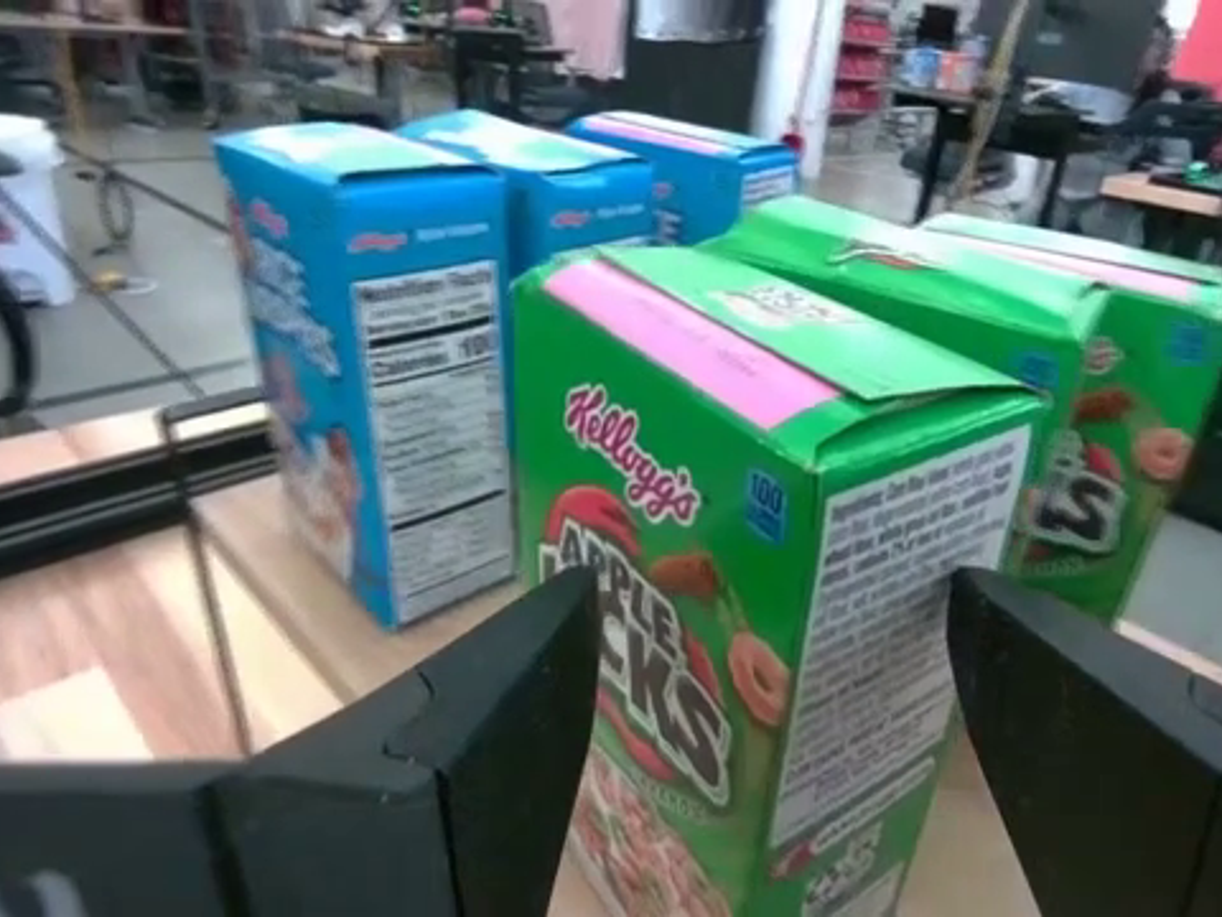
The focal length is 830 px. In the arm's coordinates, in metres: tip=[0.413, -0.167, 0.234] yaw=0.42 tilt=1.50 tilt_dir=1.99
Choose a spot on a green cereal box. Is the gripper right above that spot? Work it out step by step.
Green cereal box: pixel (775, 469)
Where the gripper would land: (782, 606)
Offset right in the image ≈ -0.003 m
Offset up in the image ≈ -0.004 m
Image right, in the arm's axes = (cos(yaw), sin(yaw)) = (cos(0.42), sin(0.42)) = (0.913, 0.408)
Image up, in the arm's axes = (-sin(yaw), cos(yaw)) = (-0.408, 0.913)
Move = offset right × image right + offset up × image up = -0.003 × (0.913, 0.408) + (-0.004) × (-0.408, 0.913) = (-0.001, -0.005) m
New position = tip + move = (0.413, -0.167) + (-0.001, -0.005) = (0.412, -0.172) m
Distance to move = √((-0.001)² + (-0.005)²) = 0.005 m
Lined up (within 0.02 m)? 0.005 < 0.02, so yes
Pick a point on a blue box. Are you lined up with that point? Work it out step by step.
Blue box: pixel (367, 215)
Where the gripper would land: (782, 606)
Offset right in the image ≈ -0.087 m
Offset up in the image ≈ 0.099 m
Image right, in the arm's axes = (cos(yaw), sin(yaw)) = (cos(0.42), sin(0.42)) = (0.913, 0.408)
Image up, in the arm's axes = (-sin(yaw), cos(yaw)) = (-0.408, 0.913)
Move = offset right × image right + offset up × image up = -0.087 × (0.913, 0.408) + 0.099 × (-0.408, 0.913) = (-0.120, 0.055) m
New position = tip + move = (0.413, -0.167) + (-0.120, 0.055) = (0.293, -0.112) m
Distance to move = √((-0.120)² + 0.055²) = 0.132 m
Lined up (within 0.02 m)? 0.132 ≥ 0.02, so no
